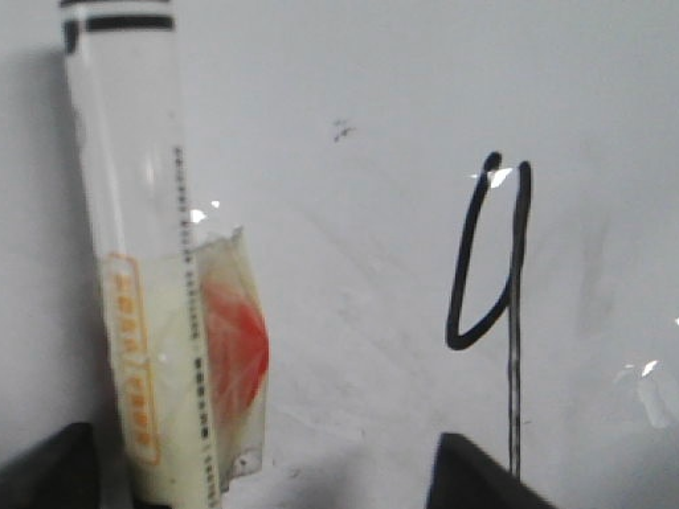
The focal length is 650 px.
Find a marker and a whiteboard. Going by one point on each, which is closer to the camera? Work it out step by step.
Marker: pixel (122, 69), depth ≈ 8.7 cm
Whiteboard: pixel (343, 119), depth ≈ 12.7 cm
Depths: 8.7 < 12.7
Closer to the camera: marker
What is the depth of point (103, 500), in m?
0.127
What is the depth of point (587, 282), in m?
0.163
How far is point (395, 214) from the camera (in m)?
0.137
